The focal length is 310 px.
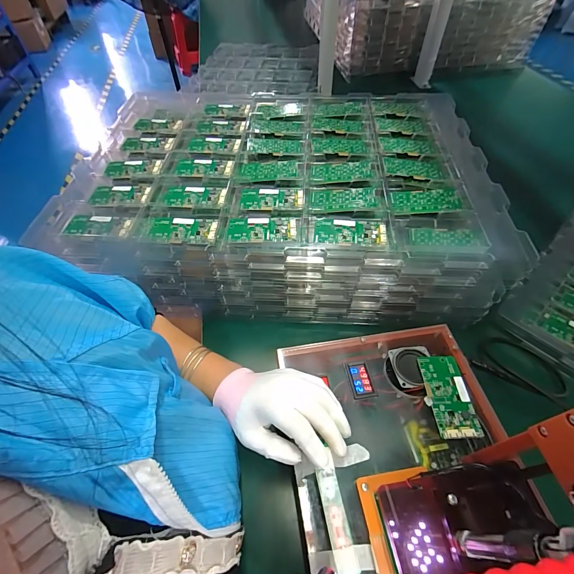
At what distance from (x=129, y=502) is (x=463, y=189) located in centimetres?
53.8

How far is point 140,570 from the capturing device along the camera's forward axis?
182 millimetres

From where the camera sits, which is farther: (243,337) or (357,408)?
(243,337)

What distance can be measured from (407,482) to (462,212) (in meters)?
0.348

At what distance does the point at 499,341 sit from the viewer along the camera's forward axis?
50.1 centimetres

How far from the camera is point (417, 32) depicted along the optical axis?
1024 mm

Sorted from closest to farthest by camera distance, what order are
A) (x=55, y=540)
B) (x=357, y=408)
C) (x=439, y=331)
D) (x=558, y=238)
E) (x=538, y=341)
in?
(x=55, y=540), (x=357, y=408), (x=439, y=331), (x=538, y=341), (x=558, y=238)

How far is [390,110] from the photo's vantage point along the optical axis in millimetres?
617

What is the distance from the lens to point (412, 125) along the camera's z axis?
23.19 inches

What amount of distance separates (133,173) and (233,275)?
268 millimetres

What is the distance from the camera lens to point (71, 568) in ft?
0.483

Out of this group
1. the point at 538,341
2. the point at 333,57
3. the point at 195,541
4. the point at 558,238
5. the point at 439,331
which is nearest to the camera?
the point at 195,541

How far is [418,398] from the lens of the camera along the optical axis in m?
0.370

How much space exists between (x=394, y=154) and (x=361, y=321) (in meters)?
0.281

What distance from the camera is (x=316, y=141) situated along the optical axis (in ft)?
1.818

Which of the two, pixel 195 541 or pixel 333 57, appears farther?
pixel 333 57

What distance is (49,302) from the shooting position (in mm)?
208

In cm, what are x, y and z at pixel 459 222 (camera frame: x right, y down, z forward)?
(24.2, -9.0, 44.1)

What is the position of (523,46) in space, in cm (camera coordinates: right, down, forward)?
(80.2, -81.7, 109.3)

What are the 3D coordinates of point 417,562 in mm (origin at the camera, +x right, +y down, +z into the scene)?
(113, 239, 262)

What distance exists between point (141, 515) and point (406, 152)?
22.84 inches

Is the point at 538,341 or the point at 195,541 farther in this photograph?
the point at 538,341

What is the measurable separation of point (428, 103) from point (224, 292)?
551 mm
